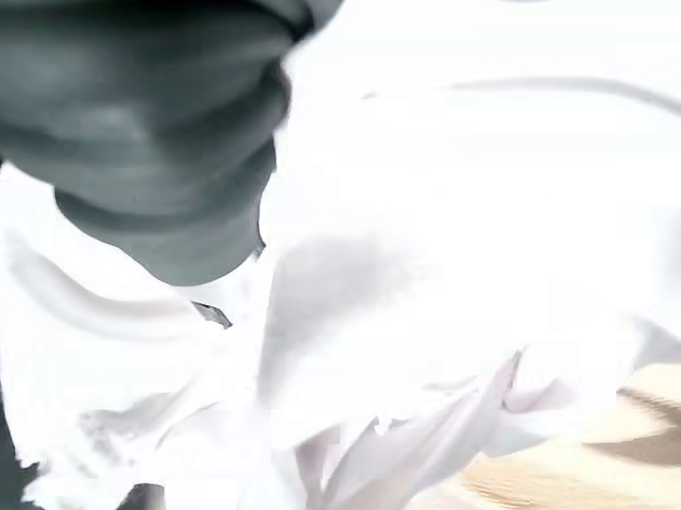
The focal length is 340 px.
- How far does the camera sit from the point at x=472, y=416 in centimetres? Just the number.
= 11.7
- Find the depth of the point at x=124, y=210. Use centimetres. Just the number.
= 7.1
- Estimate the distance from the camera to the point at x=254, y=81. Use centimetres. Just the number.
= 6.3
